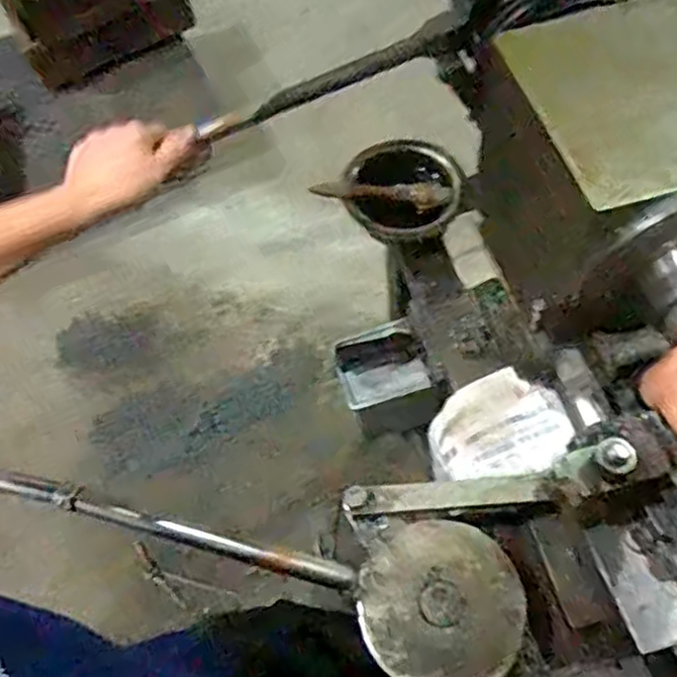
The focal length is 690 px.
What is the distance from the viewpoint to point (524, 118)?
2.156ft

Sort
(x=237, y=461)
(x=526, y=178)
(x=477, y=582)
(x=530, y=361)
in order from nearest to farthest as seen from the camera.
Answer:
1. (x=477, y=582)
2. (x=530, y=361)
3. (x=526, y=178)
4. (x=237, y=461)

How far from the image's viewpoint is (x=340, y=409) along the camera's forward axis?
4.676ft

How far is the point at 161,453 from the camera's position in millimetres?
1487

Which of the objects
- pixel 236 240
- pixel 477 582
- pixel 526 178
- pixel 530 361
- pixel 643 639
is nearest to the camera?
pixel 643 639

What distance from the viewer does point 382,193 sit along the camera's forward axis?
75.7 centimetres

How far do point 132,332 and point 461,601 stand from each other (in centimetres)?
131.6

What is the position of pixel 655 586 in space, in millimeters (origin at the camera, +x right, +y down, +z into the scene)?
(180, 141, 393)

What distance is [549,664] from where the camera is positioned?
1.421ft

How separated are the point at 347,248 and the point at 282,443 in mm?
498

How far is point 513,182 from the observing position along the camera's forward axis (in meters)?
0.690

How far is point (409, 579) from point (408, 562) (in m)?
0.010

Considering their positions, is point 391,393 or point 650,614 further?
point 391,393

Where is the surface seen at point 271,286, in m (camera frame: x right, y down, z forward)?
(-0.159, -0.124, 1.630)

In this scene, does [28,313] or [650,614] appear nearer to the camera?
[650,614]

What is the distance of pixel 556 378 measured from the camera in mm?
553

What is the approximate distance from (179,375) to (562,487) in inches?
48.57

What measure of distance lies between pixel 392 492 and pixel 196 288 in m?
1.258

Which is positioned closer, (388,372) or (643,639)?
(643,639)

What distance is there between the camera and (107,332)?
1.598 meters

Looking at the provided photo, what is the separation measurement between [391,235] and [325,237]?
946 mm

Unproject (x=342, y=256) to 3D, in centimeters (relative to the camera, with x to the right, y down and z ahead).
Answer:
(0.9, -19.8, 164.8)

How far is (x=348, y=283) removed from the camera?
158.8cm
